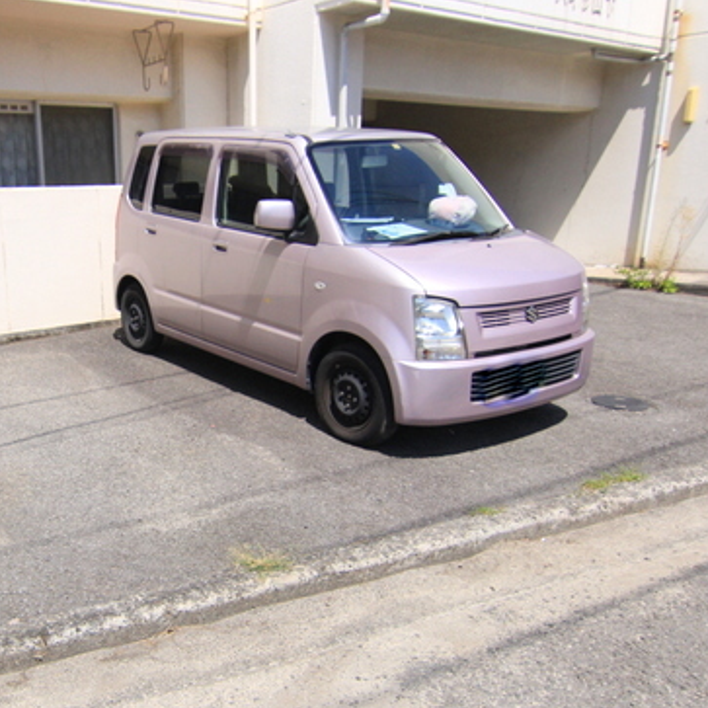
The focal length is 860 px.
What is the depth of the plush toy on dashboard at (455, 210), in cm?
618.8
